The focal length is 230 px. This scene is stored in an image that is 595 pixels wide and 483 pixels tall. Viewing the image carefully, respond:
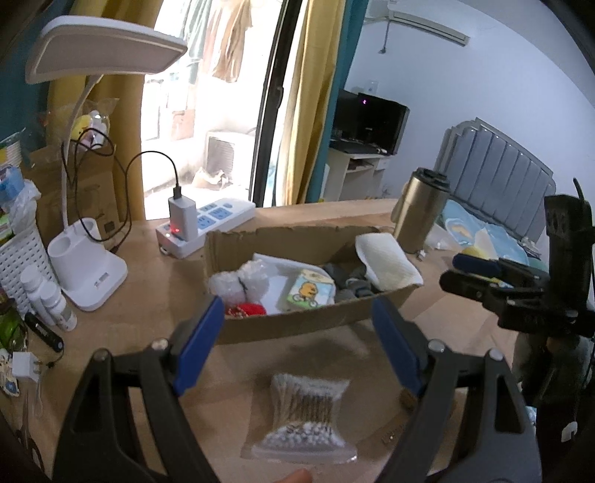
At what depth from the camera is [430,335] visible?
267 mm

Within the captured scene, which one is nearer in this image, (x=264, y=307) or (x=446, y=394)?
(x=446, y=394)

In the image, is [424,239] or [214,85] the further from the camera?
[214,85]

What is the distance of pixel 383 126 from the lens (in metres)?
1.60

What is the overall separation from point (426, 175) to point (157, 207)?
202.7 centimetres

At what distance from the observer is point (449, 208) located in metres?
1.43

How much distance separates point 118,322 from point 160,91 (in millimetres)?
1792

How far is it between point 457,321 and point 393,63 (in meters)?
2.22

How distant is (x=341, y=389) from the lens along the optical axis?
0.17m

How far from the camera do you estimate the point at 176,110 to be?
1.39m

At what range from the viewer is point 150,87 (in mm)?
1195

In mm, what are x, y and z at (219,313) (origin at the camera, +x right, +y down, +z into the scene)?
(-38, 37, 105)

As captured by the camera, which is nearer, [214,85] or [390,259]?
[390,259]

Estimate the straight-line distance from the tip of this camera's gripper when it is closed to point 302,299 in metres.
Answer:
0.13

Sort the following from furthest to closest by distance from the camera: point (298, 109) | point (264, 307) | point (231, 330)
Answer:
point (298, 109)
point (264, 307)
point (231, 330)

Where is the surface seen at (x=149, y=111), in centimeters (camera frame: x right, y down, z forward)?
(-118.6, -104.3, 134.5)

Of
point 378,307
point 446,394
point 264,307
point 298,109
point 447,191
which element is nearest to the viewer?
point 446,394

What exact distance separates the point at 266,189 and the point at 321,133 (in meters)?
0.58

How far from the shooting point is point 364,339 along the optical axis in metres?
0.26

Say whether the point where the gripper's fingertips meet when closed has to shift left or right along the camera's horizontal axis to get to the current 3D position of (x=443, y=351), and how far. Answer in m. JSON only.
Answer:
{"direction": "right", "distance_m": 0.056}

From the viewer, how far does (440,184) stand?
0.35 metres

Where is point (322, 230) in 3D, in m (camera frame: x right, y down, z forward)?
(0.038, -0.013, 0.321)

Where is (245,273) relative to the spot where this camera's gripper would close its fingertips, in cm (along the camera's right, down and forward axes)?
(-5.1, -0.1, 9.5)

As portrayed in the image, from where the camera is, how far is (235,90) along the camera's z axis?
129.8 centimetres

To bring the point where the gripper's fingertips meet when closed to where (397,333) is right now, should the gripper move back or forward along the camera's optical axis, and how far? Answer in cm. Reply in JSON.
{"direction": "back", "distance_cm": 4.9}

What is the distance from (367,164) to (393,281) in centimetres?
144.1

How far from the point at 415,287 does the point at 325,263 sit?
0.481ft
